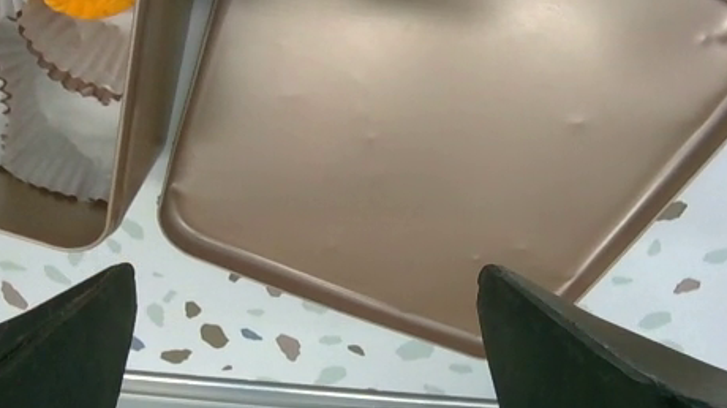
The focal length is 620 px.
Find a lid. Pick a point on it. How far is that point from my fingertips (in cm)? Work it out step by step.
Where the fingertips would meet: at (305, 281), depth ≈ 14.9 cm
Lid: at (448, 84), depth ≈ 23.4 cm
Ahead = object depth − fingertip depth = 23.4 − 14.9 = 8.5 cm
Right of the fingertips ≈ 5.3 cm
Down from the fingertips ≈ -6.4 cm
Distance = √(ahead² + right² + down²) = √(8.5² + 5.3² + (-6.4)²) = 11.9 cm
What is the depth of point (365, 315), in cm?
30.4
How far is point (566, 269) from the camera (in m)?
0.279
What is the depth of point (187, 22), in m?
0.227
